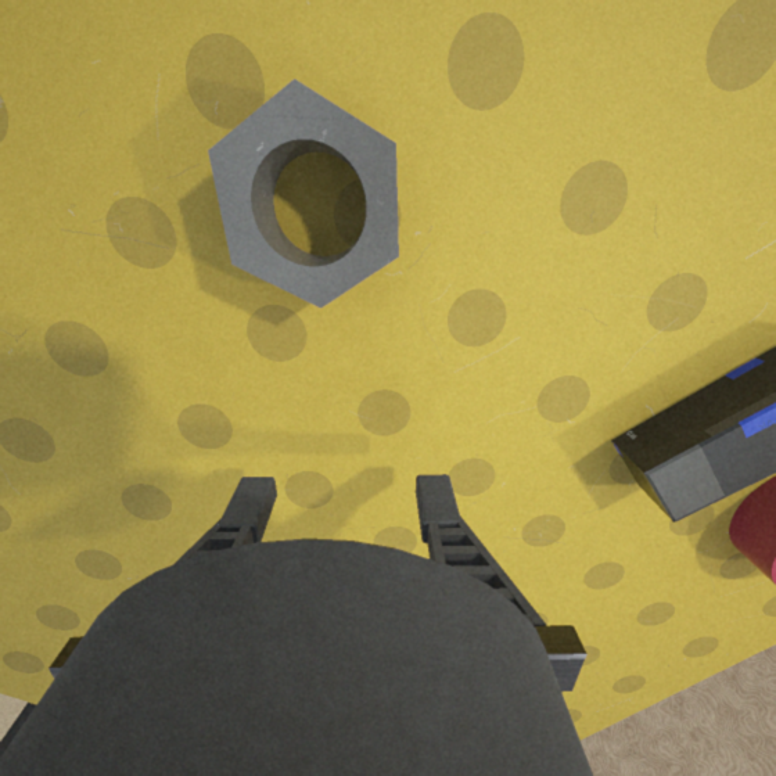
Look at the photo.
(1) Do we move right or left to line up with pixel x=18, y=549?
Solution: My answer: left.
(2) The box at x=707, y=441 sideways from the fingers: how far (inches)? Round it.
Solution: It's 4 in to the right.
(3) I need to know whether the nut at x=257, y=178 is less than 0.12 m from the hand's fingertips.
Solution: Yes.
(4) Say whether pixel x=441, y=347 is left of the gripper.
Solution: No.
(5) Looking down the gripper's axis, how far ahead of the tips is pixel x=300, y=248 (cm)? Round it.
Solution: About 2 cm.
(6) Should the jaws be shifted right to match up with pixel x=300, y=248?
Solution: No.
